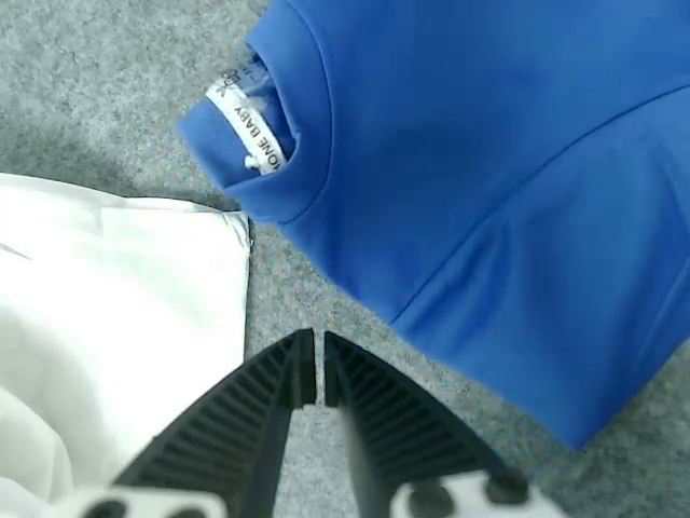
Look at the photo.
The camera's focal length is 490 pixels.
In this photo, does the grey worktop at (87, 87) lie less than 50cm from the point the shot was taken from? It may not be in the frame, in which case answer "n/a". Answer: yes
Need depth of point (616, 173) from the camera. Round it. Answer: 17cm
